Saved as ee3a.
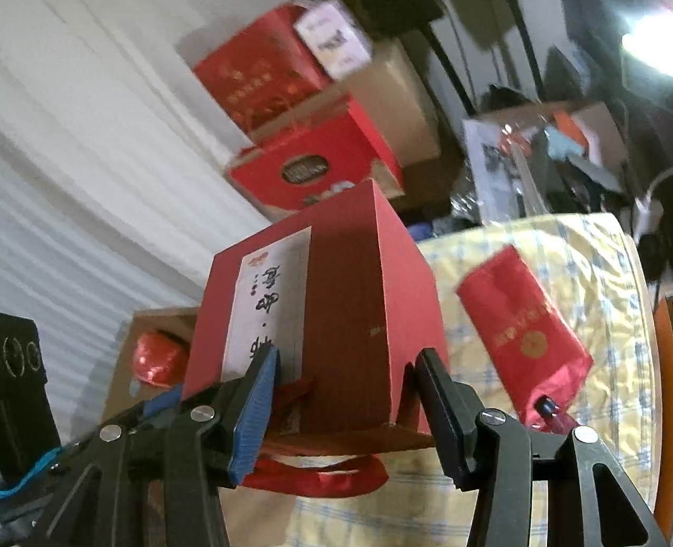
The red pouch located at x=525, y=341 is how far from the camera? 9.4 inches, roughly.
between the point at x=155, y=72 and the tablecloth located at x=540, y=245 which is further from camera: The point at x=155, y=72, by depth.
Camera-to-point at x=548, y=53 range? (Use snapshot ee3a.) About 25.5 inches.
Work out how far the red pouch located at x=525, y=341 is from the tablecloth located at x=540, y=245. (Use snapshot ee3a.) About 4.2 inches apart.
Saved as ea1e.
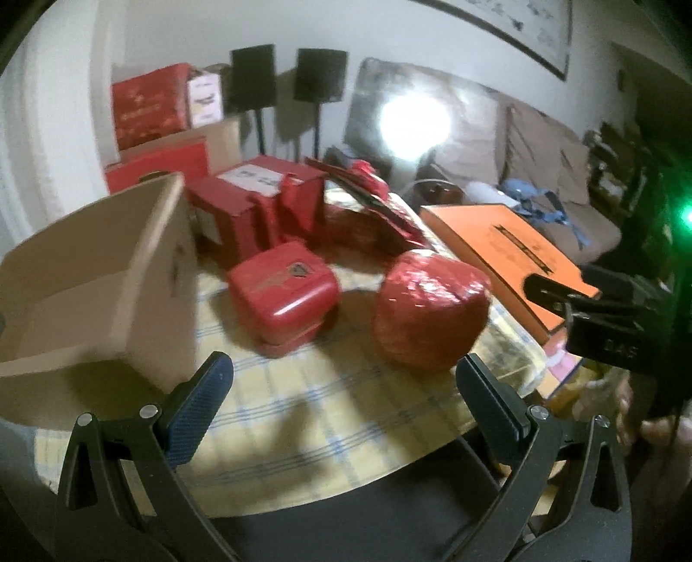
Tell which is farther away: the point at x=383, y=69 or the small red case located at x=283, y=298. That would be the point at x=383, y=69.
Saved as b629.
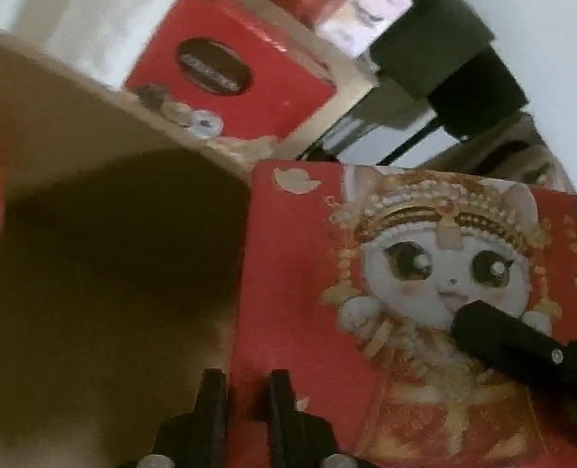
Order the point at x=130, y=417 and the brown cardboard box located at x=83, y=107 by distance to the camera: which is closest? The brown cardboard box located at x=83, y=107.
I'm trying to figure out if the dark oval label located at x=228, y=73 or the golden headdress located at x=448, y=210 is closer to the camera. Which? the golden headdress
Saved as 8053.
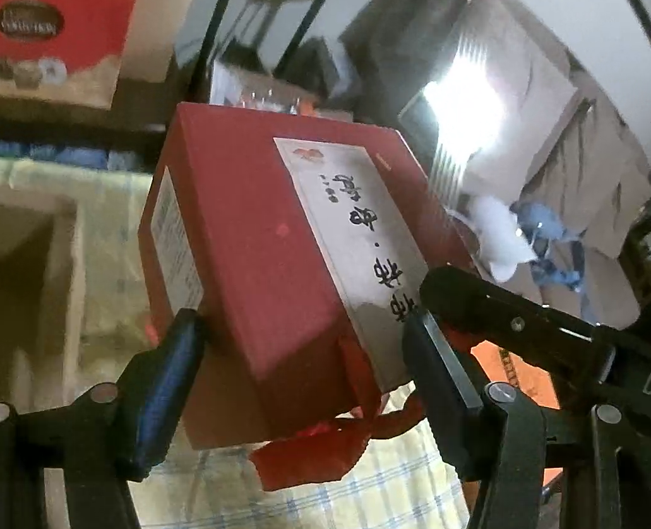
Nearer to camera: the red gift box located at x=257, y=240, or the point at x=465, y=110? The red gift box located at x=257, y=240 is closer.
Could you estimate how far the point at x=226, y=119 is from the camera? Estimated at 5.4 inches.
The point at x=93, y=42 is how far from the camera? About 16.9 inches.
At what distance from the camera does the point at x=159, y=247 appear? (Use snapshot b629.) The point at x=159, y=247 sits about 9.3 inches away.
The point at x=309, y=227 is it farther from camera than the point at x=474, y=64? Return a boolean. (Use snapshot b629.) false
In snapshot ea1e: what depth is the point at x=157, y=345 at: Somewhere near 5.3 inches.
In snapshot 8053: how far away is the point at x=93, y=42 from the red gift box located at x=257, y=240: ~21.3 inches
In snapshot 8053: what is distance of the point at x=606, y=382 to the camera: Close to 3.3 inches.
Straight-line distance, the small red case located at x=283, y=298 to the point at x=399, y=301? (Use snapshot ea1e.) 3.3 inches
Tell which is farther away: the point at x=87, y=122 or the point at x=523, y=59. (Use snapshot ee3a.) The point at x=523, y=59, it's more distant.
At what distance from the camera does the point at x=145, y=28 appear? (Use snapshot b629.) Around 10.3 inches.
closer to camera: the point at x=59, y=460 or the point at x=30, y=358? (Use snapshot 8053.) The point at x=59, y=460 is closer to the camera.
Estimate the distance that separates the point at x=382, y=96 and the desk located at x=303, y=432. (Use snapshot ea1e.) Around 44.7 inches.
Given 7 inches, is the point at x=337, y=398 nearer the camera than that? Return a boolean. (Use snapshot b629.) true
